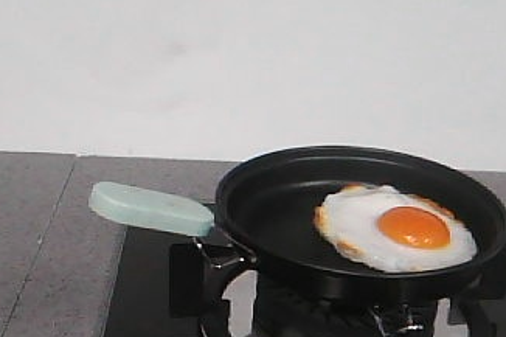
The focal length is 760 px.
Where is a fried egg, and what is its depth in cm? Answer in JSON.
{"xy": [390, 230], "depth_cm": 43.1}
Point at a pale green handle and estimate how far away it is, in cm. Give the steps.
Pixel: (124, 204)
Edges: (91, 197), (212, 222)
Span in the image = sqrt((212 - 91)^2 + (222 - 197)^2) = 124 px
Physical span: about 6.3 cm
Depth = focal length * physical span / span in the image = 760 * 6.3 / 124 = 38.6 cm
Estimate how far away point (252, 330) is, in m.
0.453
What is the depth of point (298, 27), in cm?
65.7
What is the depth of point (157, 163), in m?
0.704
